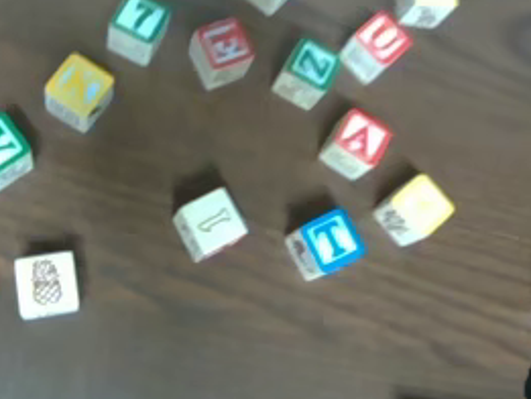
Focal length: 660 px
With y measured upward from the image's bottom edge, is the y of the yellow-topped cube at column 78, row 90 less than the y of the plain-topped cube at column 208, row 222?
no
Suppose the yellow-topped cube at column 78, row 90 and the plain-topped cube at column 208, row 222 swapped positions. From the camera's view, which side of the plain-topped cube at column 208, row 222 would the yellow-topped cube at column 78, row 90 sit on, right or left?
right
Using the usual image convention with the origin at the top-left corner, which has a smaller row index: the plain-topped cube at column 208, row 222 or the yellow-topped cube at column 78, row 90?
the yellow-topped cube
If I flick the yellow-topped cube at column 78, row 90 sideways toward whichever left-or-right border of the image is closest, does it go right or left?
left
